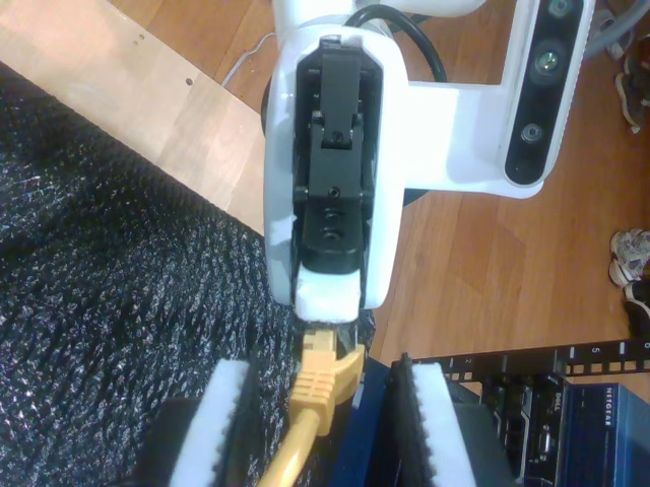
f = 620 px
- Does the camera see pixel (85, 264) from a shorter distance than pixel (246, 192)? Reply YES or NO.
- YES.
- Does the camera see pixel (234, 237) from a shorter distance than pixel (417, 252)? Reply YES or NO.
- YES.
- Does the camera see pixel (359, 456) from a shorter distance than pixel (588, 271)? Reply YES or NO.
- YES.
